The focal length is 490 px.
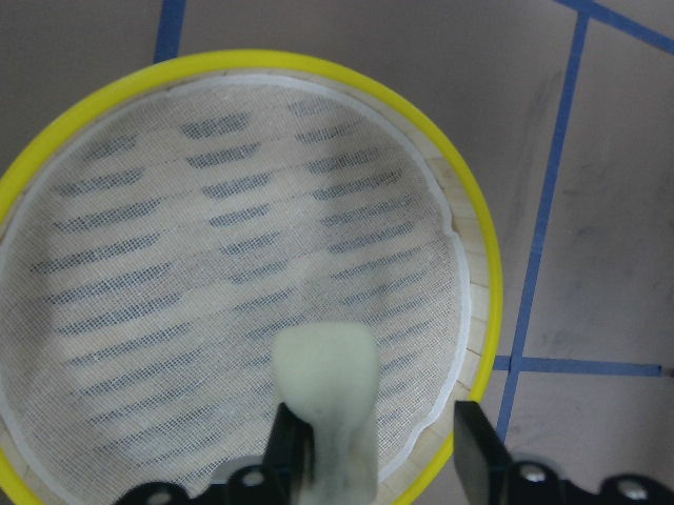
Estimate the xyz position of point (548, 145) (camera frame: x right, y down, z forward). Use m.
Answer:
(0.133, -0.068, 0.314)

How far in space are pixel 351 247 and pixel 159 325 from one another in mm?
95

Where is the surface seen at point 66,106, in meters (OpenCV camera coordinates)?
(-0.119, -0.063, 0.211)

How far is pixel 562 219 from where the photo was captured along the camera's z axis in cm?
32.7

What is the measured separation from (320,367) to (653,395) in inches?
13.78

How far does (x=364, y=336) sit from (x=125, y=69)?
0.525ft

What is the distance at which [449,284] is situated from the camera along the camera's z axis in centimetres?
24.9

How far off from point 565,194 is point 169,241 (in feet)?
0.831

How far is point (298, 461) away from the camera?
0.136 meters

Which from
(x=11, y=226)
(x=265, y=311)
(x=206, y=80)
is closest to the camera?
(x=11, y=226)

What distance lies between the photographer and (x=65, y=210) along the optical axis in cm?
19.1

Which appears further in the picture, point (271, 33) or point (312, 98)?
point (271, 33)

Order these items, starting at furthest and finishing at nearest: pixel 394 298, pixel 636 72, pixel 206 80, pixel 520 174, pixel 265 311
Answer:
1. pixel 636 72
2. pixel 520 174
3. pixel 394 298
4. pixel 265 311
5. pixel 206 80

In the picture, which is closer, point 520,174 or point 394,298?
point 394,298

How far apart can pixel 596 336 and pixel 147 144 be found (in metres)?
0.323

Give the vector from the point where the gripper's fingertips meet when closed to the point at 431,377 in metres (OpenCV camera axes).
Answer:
(0.033, 0.005, 0.085)

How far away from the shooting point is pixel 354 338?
0.553 ft

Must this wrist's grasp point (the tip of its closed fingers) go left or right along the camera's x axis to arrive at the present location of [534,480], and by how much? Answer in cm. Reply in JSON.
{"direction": "right", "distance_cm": 3.1}

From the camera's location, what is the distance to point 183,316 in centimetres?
21.5

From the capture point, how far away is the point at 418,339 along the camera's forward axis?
0.824ft

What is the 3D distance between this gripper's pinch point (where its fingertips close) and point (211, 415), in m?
0.098

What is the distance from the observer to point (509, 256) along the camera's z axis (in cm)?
31.3

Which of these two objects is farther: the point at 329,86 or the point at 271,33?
the point at 271,33

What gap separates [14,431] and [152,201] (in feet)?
0.341

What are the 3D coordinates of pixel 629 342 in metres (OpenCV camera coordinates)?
(0.217, 0.069, 0.367)

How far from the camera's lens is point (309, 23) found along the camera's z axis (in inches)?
9.70

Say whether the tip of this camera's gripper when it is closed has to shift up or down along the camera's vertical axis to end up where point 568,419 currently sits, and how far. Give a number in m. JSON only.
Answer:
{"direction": "down", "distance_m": 0.063}
